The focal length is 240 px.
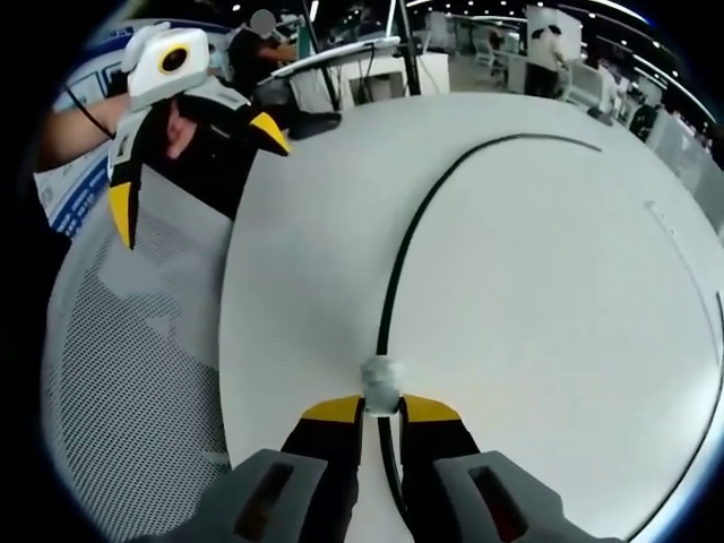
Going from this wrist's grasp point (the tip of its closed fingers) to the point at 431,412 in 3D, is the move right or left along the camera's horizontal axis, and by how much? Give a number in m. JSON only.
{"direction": "right", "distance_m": 0.020}

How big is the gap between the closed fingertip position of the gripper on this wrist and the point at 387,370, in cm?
1.9

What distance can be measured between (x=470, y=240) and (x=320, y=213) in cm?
14.2

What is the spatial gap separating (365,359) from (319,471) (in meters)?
0.10

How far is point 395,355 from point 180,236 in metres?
0.26

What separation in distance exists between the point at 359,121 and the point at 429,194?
0.850 feet

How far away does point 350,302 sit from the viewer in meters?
0.17

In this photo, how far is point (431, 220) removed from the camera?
197 millimetres

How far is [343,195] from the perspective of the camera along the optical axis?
0.24 m

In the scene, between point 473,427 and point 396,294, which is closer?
point 473,427

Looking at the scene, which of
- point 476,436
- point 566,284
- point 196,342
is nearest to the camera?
point 476,436

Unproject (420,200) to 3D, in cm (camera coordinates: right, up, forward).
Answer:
(4.5, 7.5, 21.2)

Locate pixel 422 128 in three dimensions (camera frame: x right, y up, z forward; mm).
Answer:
(75, 230, 302)

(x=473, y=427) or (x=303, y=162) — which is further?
(x=303, y=162)

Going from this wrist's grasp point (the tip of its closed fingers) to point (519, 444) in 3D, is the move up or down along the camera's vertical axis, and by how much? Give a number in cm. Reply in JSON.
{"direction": "down", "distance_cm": 3.4}

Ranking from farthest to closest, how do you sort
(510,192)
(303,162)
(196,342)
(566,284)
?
(303,162), (510,192), (196,342), (566,284)

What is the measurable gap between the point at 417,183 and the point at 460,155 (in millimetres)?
83

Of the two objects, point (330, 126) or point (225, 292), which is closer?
point (225, 292)

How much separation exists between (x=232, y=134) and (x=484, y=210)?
244mm

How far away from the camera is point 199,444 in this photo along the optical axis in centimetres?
12.4

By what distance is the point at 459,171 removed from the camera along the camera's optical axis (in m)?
0.23

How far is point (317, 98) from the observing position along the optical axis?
125.9cm

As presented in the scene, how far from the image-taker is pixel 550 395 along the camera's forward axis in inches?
4.20

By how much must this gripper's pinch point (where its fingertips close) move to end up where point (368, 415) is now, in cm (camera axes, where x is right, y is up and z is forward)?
(-0.7, -1.8, 0.0)

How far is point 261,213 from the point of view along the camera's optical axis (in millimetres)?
251

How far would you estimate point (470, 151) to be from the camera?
0.804 feet

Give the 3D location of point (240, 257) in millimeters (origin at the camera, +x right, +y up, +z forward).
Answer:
(-135, 24, 218)
